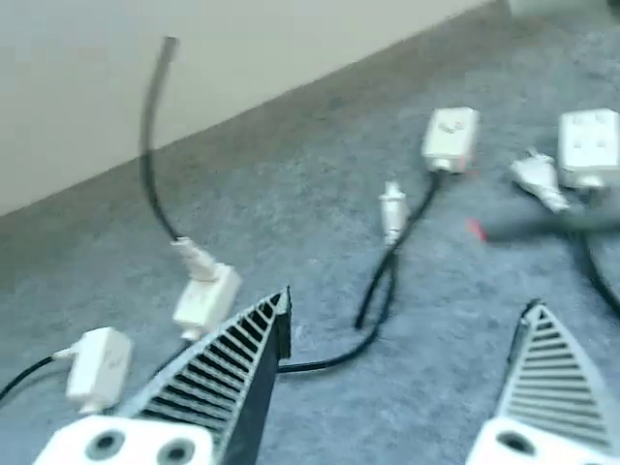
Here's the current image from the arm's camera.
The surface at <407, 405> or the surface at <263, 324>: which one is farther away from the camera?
the surface at <407, 405>
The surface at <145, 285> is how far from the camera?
34.7 cm
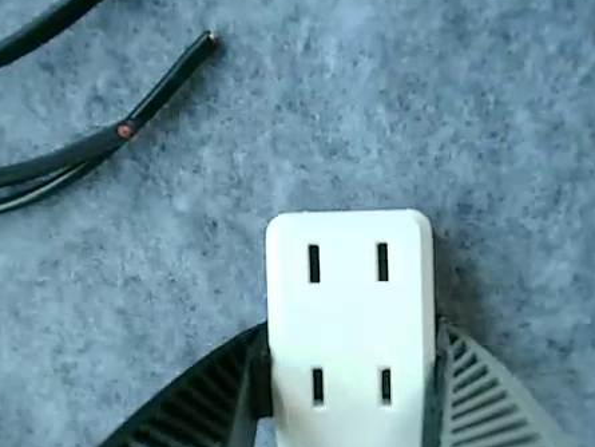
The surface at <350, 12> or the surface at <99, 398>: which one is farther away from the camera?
the surface at <99, 398>
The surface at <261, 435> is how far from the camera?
14.0 cm
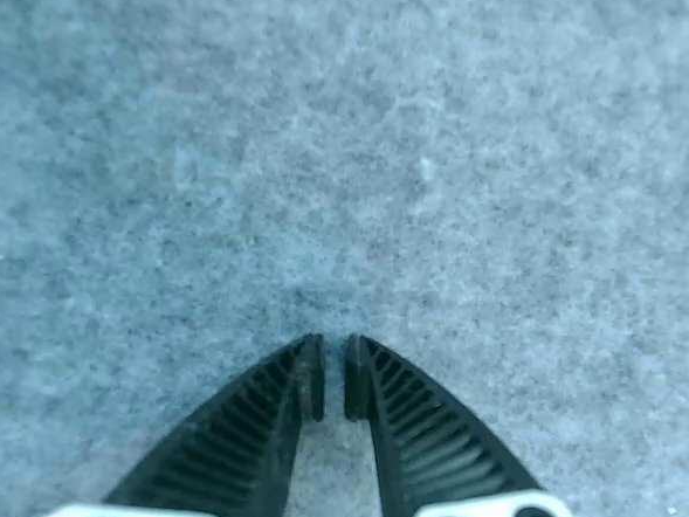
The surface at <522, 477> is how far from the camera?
8.2 cm
